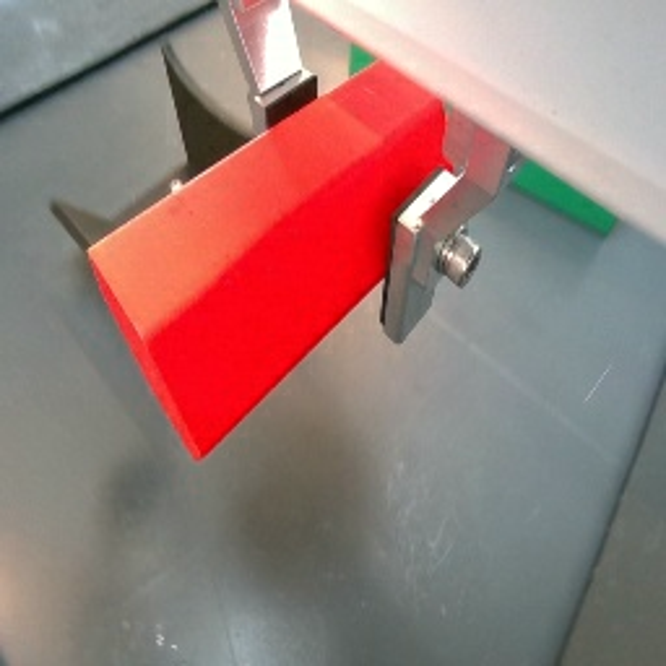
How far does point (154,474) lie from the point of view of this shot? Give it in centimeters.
21.0
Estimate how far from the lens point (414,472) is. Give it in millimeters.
210
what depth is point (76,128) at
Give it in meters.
0.354
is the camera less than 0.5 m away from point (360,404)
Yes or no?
yes
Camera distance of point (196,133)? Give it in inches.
11.4
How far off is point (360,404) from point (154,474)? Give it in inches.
4.4
